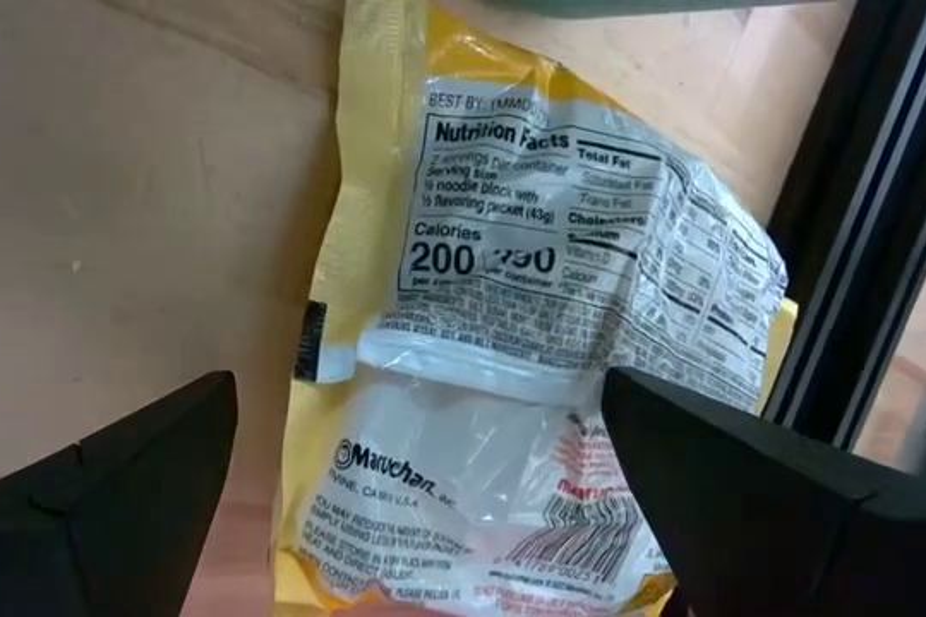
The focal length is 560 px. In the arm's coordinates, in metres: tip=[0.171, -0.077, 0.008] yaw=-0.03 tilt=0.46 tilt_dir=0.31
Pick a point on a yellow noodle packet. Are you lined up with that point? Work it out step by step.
Yellow noodle packet: at (523, 326)
Going straight down, the gripper lands at: (434, 400)
Offset right in the picture ≈ 0.013 m
Offset up in the picture ≈ 0.015 m
Picture right, in the arm's axes = (cos(yaw), sin(yaw)) = (cos(-0.03), sin(-0.03)) = (1.000, -0.030)
Picture up, in the arm's axes = (-sin(yaw), cos(yaw)) = (0.030, 1.000)
Move = offset right × picture right + offset up × picture up = 0.013 × (1.000, -0.030) + 0.015 × (0.030, 1.000) = (0.013, 0.015) m
Goal = tip + move = (0.171, -0.077) + (0.013, 0.015) = (0.184, -0.062) m
Distance to move = √(0.013² + 0.015²) = 0.01985 m
Lined up (within 0.02 m)? 0.01985 < 0.02, so yes
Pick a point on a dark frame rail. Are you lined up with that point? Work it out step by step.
Dark frame rail: at (865, 204)
Going straight down, the gripper lands at: (434, 400)
Offset right in the picture ≈ 0.166 m
Offset up in the picture ≈ 0.036 m
Picture right, in the arm's axes = (cos(yaw), sin(yaw)) = (cos(-0.03), sin(-0.03)) = (1.000, -0.030)
Picture up, in the arm's axes = (-sin(yaw), cos(yaw)) = (0.030, 1.000)
Move = offset right × picture right + offset up × picture up = 0.166 × (1.000, -0.030) + 0.036 × (0.030, 1.000) = (0.167, 0.031) m
Goal = tip + move = (0.171, -0.077) + (0.167, 0.031) = (0.338, -0.046) m
Distance to move = √(0.167² + 0.031²) = 0.170 m
Lined up (within 0.02 m)? 0.170 ≥ 0.02, so no
